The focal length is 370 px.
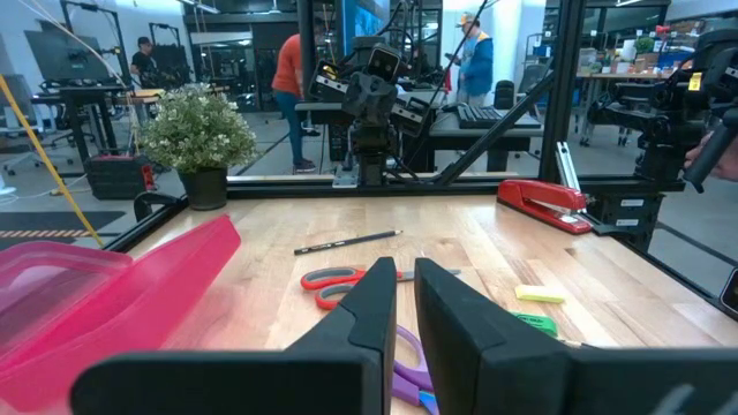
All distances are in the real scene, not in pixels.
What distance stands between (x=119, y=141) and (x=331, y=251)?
4.20 metres

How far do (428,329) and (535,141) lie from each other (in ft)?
3.40

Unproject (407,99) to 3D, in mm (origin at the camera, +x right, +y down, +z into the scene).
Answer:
(56, -176, 592)

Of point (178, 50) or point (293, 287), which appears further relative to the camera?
point (178, 50)

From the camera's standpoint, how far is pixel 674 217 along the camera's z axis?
2655 mm

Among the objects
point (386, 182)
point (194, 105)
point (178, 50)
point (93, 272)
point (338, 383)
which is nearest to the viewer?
point (338, 383)

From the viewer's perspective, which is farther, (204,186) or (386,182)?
(386,182)

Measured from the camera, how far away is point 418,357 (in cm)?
32.8

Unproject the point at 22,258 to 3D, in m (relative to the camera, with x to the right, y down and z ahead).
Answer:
(-0.410, 0.056, 0.434)

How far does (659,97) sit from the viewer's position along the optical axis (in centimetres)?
74.3

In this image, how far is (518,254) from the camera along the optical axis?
1.675 feet

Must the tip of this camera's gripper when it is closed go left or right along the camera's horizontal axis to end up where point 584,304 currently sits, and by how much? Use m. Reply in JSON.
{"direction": "right", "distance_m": 0.217}

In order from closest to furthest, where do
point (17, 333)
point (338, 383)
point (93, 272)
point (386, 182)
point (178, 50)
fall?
point (338, 383) → point (17, 333) → point (93, 272) → point (386, 182) → point (178, 50)

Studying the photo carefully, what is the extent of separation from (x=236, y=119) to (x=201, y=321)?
1.277 ft

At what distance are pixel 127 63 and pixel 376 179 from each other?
4243mm

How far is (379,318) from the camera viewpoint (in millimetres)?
70

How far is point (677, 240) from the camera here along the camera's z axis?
7.566ft

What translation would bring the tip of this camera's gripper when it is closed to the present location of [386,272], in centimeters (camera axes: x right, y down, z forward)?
(-0.6, -0.3, -1.4)

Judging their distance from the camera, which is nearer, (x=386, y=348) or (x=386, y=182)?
(x=386, y=348)

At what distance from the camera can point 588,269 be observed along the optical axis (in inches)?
18.49

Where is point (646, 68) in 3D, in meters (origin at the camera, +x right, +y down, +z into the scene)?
(2.798, -1.453, 3.766)

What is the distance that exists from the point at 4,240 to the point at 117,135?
1.62 metres

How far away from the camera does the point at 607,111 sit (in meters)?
0.92

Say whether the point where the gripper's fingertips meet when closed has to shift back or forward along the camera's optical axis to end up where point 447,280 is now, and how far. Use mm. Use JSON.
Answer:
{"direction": "back", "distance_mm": 21}

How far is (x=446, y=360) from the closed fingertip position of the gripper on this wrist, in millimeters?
36

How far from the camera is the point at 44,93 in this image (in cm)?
346.0

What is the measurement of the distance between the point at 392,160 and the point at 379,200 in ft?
0.45
